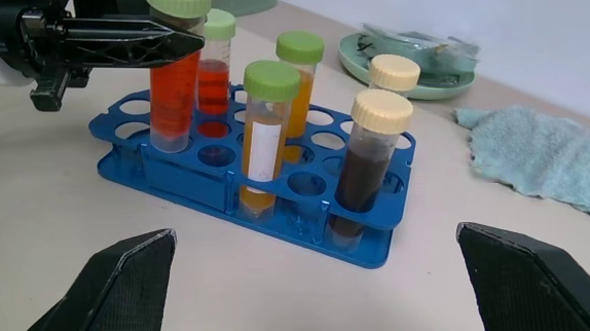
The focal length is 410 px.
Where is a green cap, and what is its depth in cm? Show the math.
Location: (269, 81)
Edge pixels: (245, 78), (299, 83)
Apparent size = sqrt((299 - 245)^2 + (83 - 78)^2) = 54 px
Actual size ≈ 3.2 cm
Distance from the camera = focal length * actual size / apparent size = 410 * 3.2 / 54 = 24.3 cm
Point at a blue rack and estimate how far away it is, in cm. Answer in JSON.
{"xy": [200, 177], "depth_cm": 29.4}
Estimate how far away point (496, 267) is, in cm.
8.5
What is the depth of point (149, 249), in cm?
8.3
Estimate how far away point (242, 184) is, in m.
0.283
